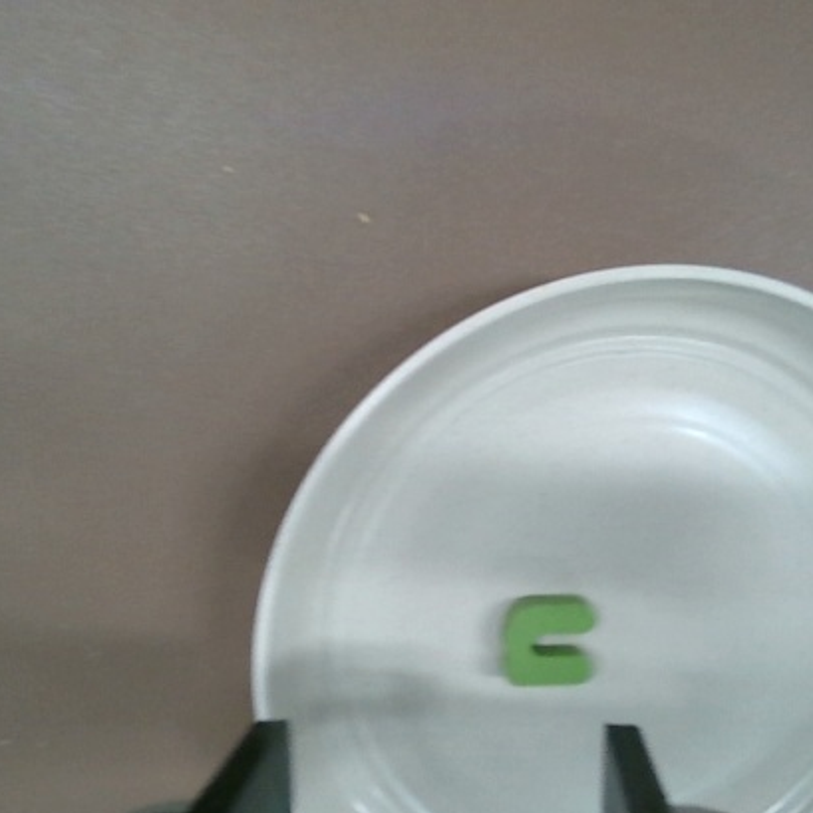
(1) In the camera's picture, would you move the gripper up or down to point at the beige plate at 796,499?
Solution: up
(2) If the gripper moves 3 cm in the direction it points, is it still short of the beige plate at 796,499, or not? Reply YES or NO.
Solution: YES
